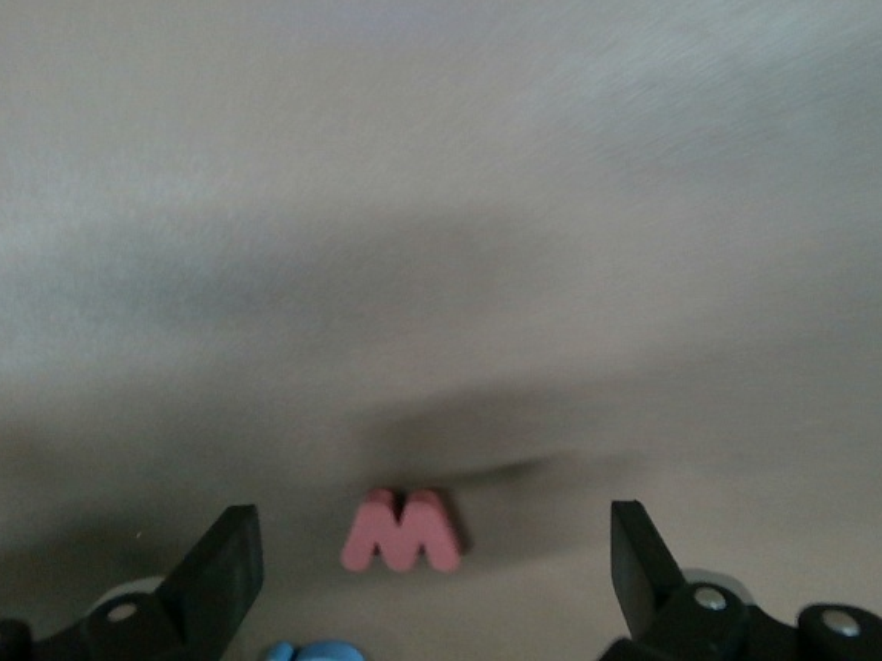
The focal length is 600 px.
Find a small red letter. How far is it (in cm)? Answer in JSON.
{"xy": [423, 526], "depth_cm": 18.0}
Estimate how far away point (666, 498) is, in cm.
18.3
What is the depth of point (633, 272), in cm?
17.0
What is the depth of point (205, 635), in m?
0.118
